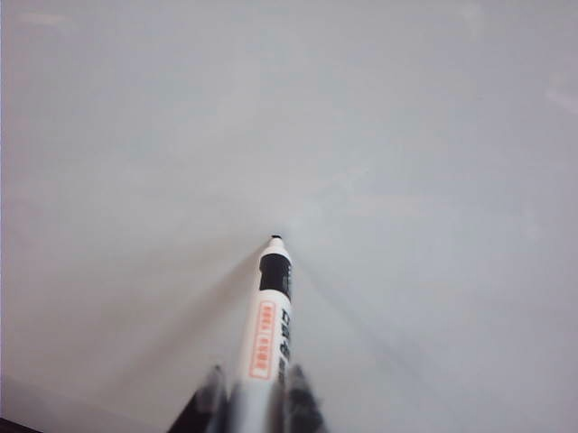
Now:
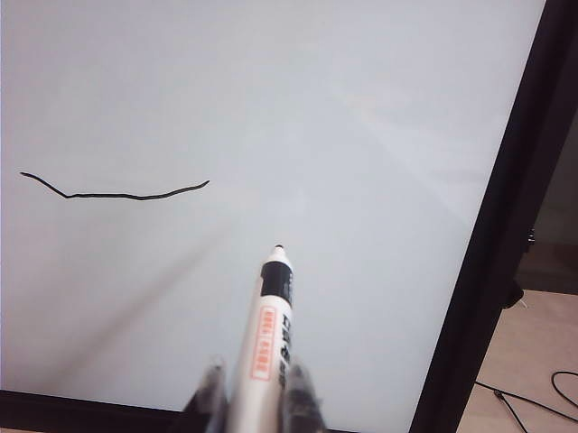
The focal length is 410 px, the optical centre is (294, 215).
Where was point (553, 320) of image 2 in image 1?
out of view
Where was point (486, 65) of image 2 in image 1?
out of view
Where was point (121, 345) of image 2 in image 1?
out of view
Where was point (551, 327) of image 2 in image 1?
out of view
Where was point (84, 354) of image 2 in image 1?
out of view
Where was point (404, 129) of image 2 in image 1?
out of view
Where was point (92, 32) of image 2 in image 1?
out of view
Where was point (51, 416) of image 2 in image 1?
out of view
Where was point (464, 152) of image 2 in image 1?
out of view
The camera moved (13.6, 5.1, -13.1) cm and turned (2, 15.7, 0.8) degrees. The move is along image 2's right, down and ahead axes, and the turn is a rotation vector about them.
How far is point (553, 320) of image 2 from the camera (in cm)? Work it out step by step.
In image 1: out of view, so can't triangulate
Depth ≈ 210.8 cm
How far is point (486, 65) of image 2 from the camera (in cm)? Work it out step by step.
In image 1: out of view, so can't triangulate
Depth ≈ 28.1 cm
